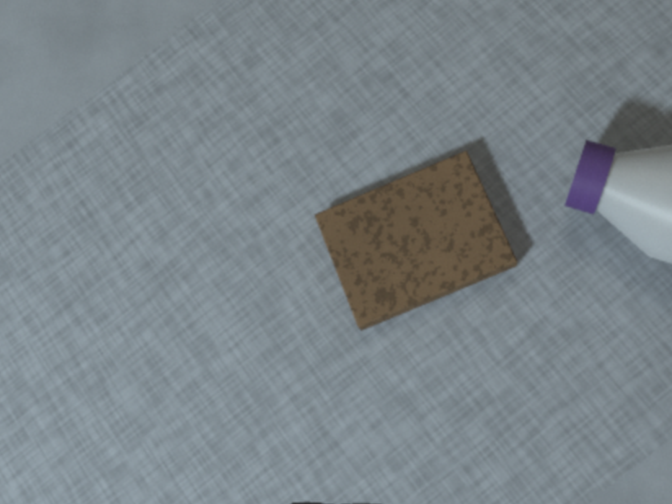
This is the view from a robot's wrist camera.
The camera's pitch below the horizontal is 73 deg.
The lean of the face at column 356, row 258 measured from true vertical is 90 deg.
